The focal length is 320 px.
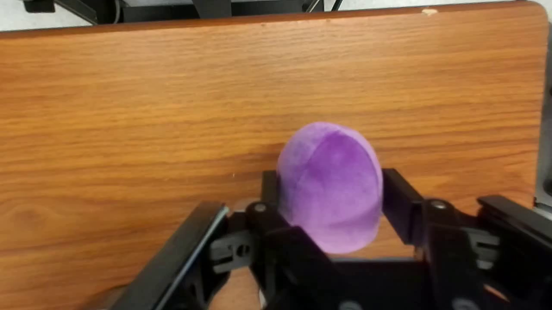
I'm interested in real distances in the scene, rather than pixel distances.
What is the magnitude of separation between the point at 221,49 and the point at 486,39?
189 mm

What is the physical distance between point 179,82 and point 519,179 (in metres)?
0.27

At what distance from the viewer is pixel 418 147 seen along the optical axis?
238 mm

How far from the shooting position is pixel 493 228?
115mm

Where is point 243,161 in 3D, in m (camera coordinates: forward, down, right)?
(0.227, 0.003, -0.025)

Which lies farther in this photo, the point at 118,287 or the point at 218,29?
the point at 118,287

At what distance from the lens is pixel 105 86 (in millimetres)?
208

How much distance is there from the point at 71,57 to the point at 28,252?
0.459 feet

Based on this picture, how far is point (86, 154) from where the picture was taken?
0.21m

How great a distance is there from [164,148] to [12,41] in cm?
10.9

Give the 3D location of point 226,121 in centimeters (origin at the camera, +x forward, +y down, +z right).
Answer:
(22.1, -2.5, -3.6)

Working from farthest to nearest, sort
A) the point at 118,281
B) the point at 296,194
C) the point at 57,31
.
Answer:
the point at 118,281 > the point at 57,31 > the point at 296,194

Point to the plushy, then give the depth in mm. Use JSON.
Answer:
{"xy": [331, 189], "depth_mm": 143}

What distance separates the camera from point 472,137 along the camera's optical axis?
0.790 feet

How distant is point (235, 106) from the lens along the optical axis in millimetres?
219

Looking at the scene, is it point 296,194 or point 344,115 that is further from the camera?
point 344,115

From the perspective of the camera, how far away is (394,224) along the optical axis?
155 millimetres

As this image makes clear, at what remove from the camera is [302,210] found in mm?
144
